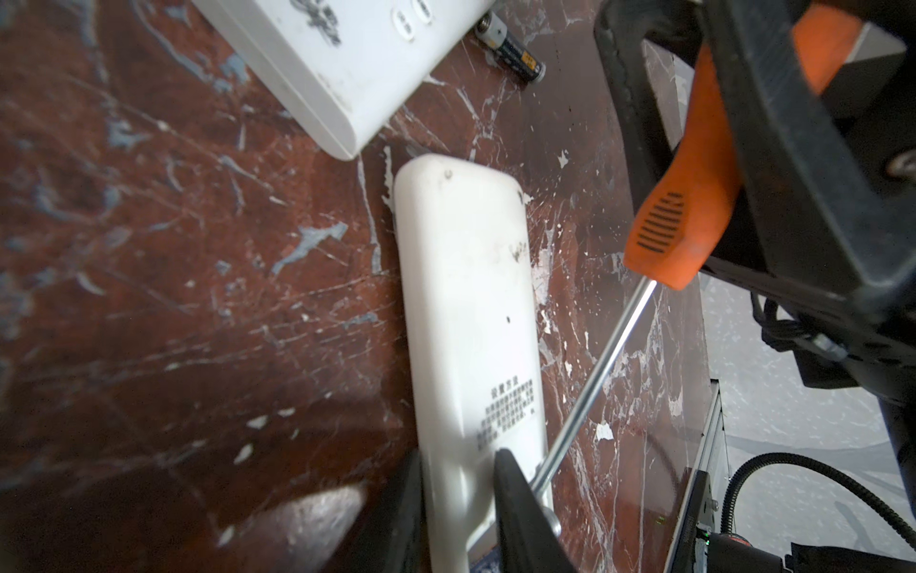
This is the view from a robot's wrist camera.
Which of the dark battery or the screwdriver is nearest the gripper's fingertips? The screwdriver.
